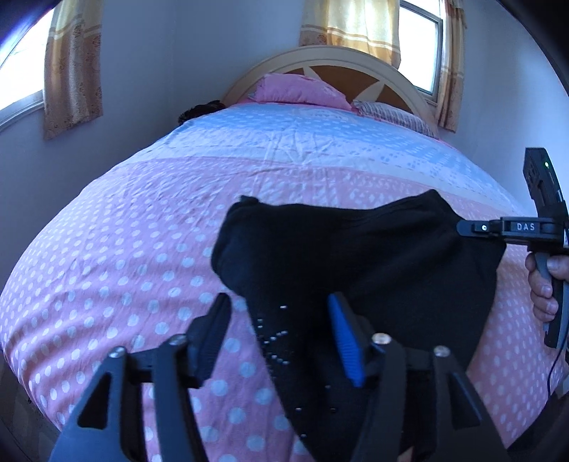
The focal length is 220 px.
Please tell me the depth of the striped pillow located at 391,116 as seen from the camera. Roughly is fine.
Answer: Somewhere near 120 cm.
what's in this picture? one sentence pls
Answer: A dark garment is spread over the edge of a bed with a pink and blue polka-dot cover, with a black gripper in the foreground and a hand working a similar device at the right.
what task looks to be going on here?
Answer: handling a dark garment on a bed, maybe folding it
From this vantage point, how far off is the headboard located at 391,76? Roughly is fine.
Answer: That's 121 cm.
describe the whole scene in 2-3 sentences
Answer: A bedroom with pale blue-grey walls, patterned curtains at the windows, and a bed with a curved wooden headboard and pillows. A dark piece of clothing lies over the near edge of the pink and blue dotted bedding. Black gripper fingers reach in from the bottom, and at the right a person's hand holds another black device by the cloth.
Depth order question: does the bed located at 142,249 come after the point located at 356,263 going away from the camera? Return a boolean.
Answer: True
